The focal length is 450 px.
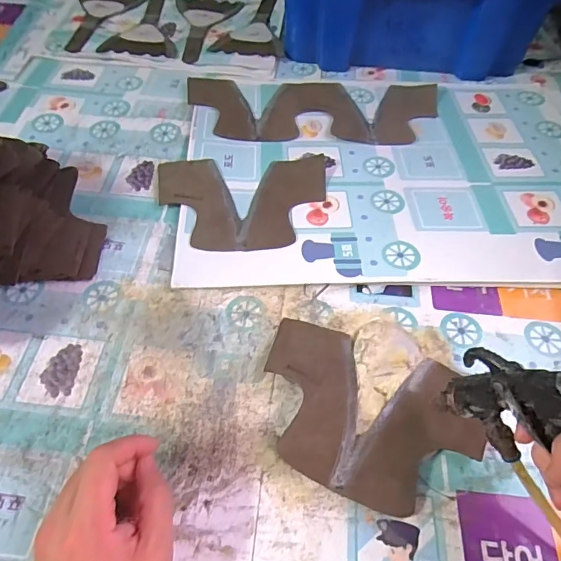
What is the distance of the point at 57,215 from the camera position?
49.5cm

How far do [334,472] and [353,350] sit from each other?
0.111 m

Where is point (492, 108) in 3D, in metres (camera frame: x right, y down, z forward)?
(0.316, -0.256, 0.664)

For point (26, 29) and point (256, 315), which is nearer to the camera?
point (256, 315)

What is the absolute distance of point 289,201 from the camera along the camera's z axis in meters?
0.524

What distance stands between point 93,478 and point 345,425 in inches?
7.51

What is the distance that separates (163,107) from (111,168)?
14.2 cm

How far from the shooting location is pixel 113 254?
48.9cm

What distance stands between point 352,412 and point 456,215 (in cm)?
27.9

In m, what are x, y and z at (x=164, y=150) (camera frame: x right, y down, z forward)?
(-0.152, -0.170, 0.584)

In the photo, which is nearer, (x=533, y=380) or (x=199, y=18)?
(x=533, y=380)

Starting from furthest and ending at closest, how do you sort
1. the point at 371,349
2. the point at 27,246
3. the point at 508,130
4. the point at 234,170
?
the point at 508,130
the point at 234,170
the point at 27,246
the point at 371,349

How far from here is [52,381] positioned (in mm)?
402

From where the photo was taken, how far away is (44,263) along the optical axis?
1.527 feet

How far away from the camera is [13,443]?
37.4cm

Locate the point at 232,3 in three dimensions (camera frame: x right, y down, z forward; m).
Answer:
(-0.091, -0.524, 0.843)

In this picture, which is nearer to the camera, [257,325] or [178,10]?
[257,325]

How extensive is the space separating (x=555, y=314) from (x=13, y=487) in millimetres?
524

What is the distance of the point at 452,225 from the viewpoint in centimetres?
50.9

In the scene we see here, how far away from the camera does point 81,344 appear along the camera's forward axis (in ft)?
1.396

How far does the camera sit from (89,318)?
1.444 ft

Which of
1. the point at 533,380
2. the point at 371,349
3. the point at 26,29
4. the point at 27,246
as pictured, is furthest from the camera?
the point at 26,29

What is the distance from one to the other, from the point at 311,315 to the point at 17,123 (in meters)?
0.490
